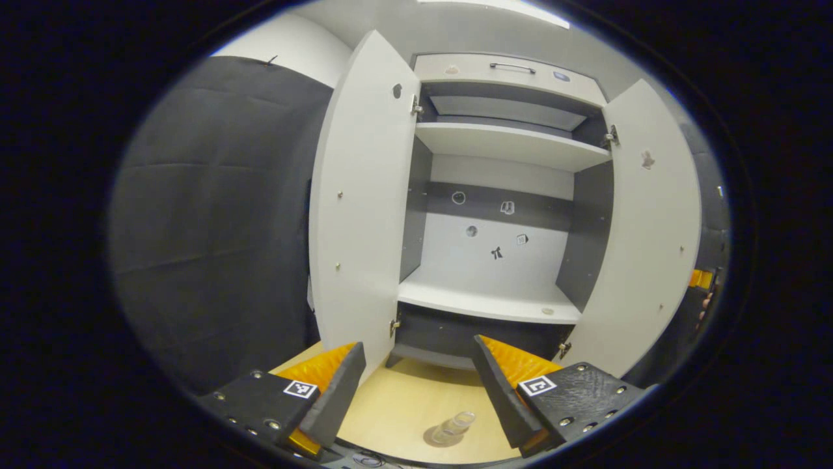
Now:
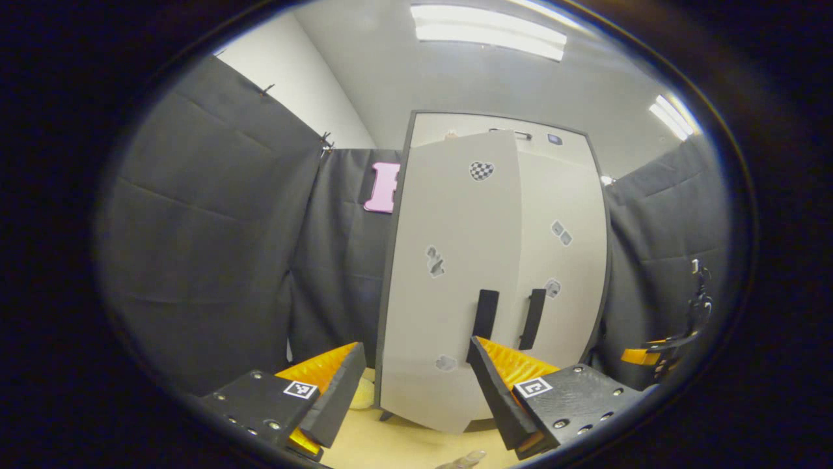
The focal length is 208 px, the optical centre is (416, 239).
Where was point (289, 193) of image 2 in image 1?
[307, 140]
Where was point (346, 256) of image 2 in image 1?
hidden
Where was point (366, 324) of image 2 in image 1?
hidden
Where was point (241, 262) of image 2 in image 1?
[262, 207]
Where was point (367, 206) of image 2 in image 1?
hidden
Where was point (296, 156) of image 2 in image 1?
[311, 105]
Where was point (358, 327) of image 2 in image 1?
hidden
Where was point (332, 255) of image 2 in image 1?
hidden
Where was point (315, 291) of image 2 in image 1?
hidden
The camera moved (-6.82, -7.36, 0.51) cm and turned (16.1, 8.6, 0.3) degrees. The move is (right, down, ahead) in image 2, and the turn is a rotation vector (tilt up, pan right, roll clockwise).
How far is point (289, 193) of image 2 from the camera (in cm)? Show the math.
In image 1: (307, 140)
Lens distortion: too large to triangulate
Estimated depth ≈ 96.3 cm
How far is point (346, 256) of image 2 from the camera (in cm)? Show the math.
In image 1: hidden, so can't triangulate
Estimated depth ≈ 103.0 cm
